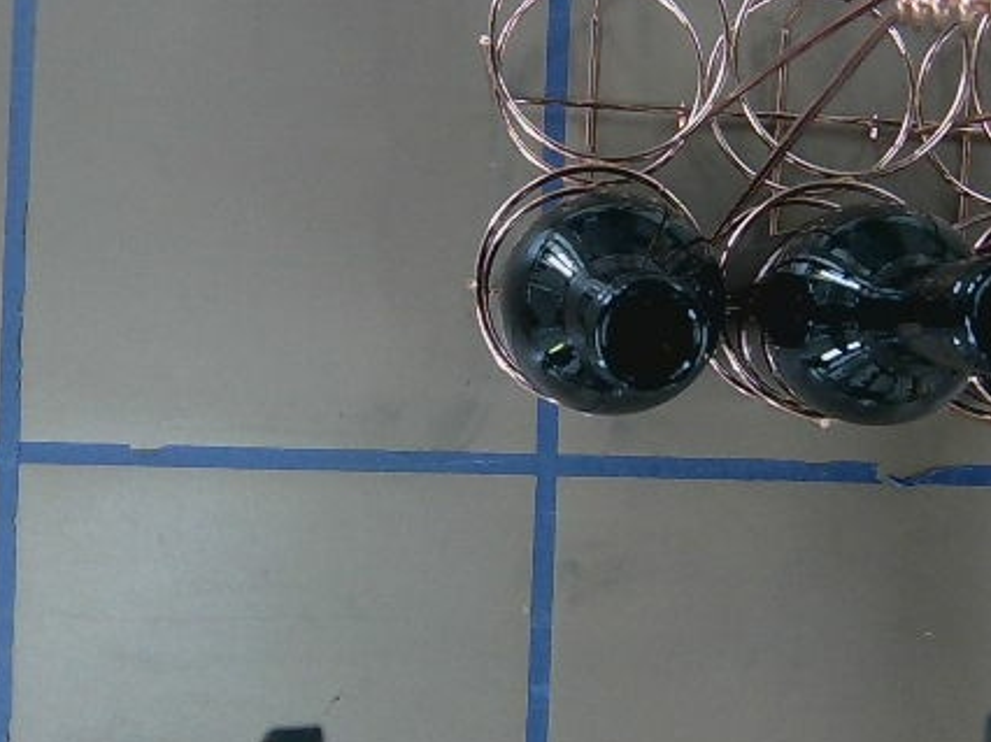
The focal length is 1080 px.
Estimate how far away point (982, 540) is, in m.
0.507
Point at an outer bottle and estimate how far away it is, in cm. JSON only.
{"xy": [871, 305], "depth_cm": 31.8}
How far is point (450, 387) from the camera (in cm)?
49.8
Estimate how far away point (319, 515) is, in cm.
49.7
